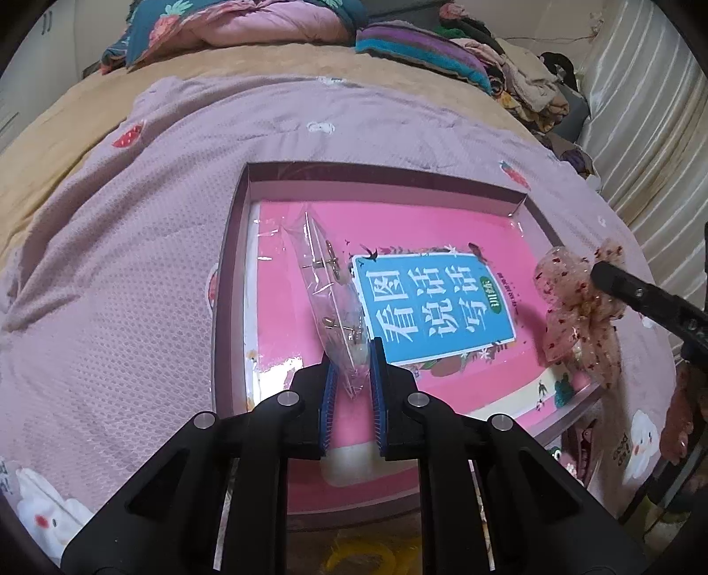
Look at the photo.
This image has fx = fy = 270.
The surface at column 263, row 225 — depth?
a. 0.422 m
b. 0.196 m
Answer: b.
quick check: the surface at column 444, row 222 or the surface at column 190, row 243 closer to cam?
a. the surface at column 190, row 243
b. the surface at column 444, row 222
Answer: a.
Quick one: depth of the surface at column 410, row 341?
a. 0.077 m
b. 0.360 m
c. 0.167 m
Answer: c.
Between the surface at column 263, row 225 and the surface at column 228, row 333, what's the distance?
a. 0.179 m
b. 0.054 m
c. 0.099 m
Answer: c.
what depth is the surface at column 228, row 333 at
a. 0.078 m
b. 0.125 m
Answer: b.
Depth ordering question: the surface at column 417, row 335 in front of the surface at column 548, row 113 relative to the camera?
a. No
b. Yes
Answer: b.
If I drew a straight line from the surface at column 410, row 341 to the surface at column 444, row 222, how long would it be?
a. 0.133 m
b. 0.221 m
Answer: a.
